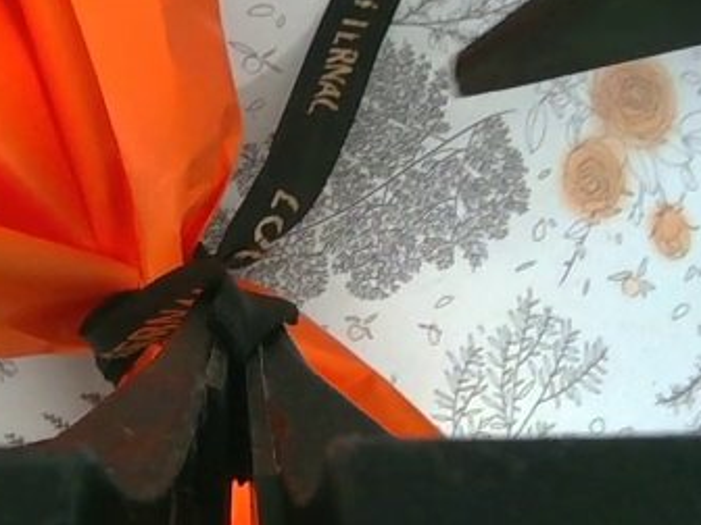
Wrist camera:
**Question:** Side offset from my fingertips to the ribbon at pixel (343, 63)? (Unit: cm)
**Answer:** 3.6 right

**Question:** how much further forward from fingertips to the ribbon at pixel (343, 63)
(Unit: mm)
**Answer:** 137

